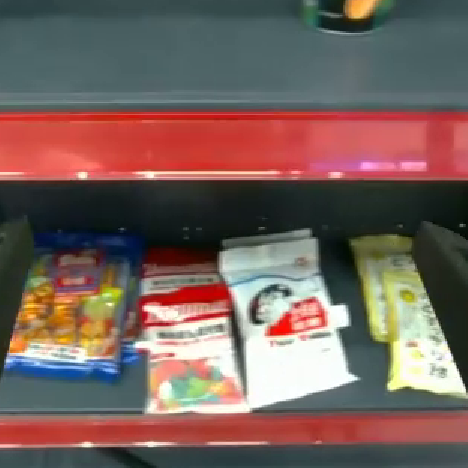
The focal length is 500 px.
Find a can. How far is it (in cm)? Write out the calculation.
Pixel: (348, 5)
Edge pixels: (303, 7), (390, 7)
Size in the image = 390 - 303 = 87 px
Physical size: about 6.3 cm
Depth = focal length * physical size / size in the image = 500 * 6.3 / 87 = 36.2 cm
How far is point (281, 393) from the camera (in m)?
0.610
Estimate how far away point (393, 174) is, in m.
0.303
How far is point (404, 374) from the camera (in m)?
0.618
